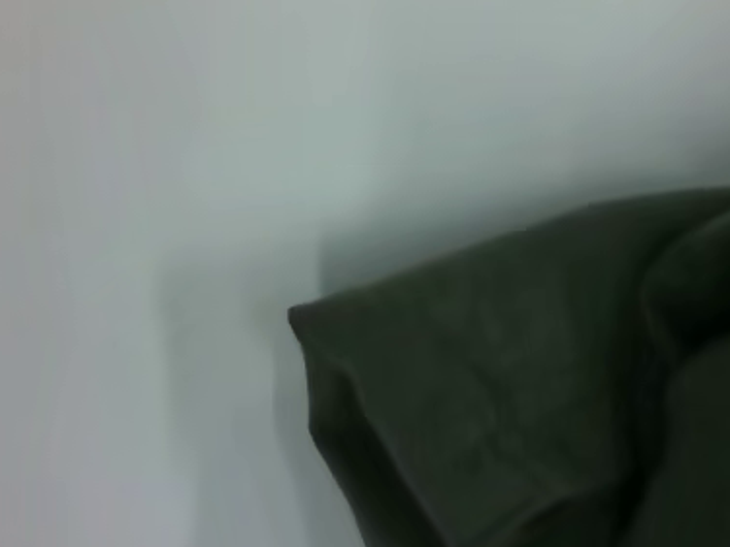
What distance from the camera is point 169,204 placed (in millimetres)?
207

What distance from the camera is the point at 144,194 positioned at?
0.206 metres

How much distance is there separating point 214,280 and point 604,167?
0.080 metres

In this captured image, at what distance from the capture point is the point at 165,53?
8.27 inches

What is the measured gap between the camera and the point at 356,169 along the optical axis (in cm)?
21.8

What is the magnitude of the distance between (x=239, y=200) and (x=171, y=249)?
1.5cm

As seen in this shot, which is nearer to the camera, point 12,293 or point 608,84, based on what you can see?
point 12,293

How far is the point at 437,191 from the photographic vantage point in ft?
0.730

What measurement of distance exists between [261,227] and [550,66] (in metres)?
0.066

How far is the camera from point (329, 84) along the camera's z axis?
0.218 m

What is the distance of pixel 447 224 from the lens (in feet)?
0.730

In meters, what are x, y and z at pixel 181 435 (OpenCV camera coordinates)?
(-0.032, 0.028, 0.204)

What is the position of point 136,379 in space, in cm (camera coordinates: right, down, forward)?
(-3.9, 1.8, 20.3)

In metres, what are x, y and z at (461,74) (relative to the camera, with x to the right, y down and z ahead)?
(0.018, -0.037, 0.226)

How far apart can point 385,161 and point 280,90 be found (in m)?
0.023

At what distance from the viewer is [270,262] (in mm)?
212

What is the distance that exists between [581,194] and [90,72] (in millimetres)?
95

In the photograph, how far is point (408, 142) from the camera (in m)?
0.222
